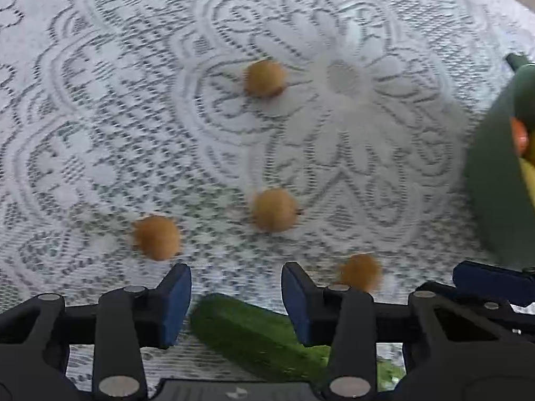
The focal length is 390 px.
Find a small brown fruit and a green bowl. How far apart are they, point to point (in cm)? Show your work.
Small brown fruit: at (156, 234), depth ~ 20.6 cm
Green bowl: at (510, 227), depth ~ 22.7 cm
Difference in the image plane ~ 23.6 cm
Depth difference = 22.7 - 20.6 = 2.1 cm
Distance = sqrt(difference in the image plane**2 + depth difference**2) = sqrt(23.6**2 + 2.1**2) = 23.7 cm
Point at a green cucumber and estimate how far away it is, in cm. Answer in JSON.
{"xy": [253, 337], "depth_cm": 18.5}
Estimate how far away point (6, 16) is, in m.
0.250
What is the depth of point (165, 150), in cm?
24.3
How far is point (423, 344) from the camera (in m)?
0.074
